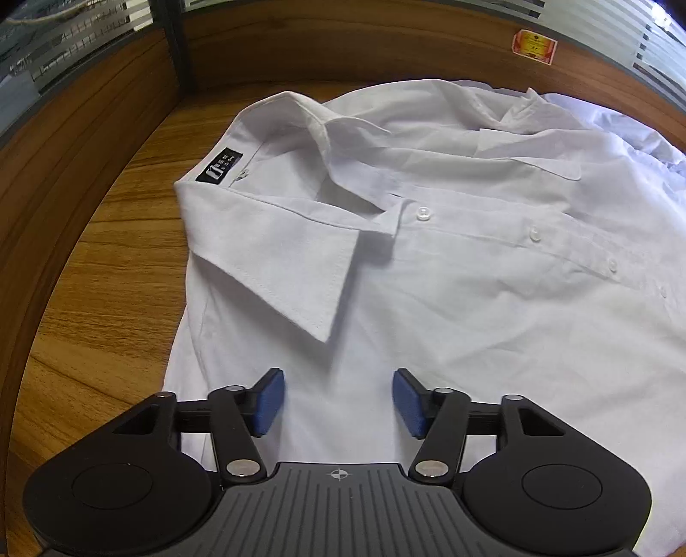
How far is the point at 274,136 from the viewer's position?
254 mm

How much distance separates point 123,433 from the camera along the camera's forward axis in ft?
0.22

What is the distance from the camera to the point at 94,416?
0.475ft

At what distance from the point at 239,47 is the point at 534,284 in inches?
16.25

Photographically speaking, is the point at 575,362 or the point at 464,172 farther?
the point at 464,172

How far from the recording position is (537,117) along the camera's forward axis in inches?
9.11

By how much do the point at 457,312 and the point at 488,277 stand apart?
33 millimetres

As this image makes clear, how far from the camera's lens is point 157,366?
0.540 feet

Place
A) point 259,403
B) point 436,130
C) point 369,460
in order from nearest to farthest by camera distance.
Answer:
point 259,403 → point 369,460 → point 436,130

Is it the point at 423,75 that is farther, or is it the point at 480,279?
the point at 423,75

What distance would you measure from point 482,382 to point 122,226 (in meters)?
0.29

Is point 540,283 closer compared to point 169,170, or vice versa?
point 540,283

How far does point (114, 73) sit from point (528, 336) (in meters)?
0.43

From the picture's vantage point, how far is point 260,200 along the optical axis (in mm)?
178

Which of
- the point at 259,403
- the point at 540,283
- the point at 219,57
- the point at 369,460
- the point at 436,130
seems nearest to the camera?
the point at 259,403

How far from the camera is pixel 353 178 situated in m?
0.21

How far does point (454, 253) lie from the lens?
0.19m

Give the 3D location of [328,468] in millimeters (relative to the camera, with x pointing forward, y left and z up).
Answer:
(60, 3, -37)

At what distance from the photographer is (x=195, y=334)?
0.17 m

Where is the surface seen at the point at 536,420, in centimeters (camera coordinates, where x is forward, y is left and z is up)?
(7.6, -5.7, -3.7)

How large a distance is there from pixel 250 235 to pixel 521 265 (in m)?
0.17

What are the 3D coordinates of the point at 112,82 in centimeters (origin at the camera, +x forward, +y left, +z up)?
(21.0, 23.4, 21.6)

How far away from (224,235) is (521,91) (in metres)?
0.40
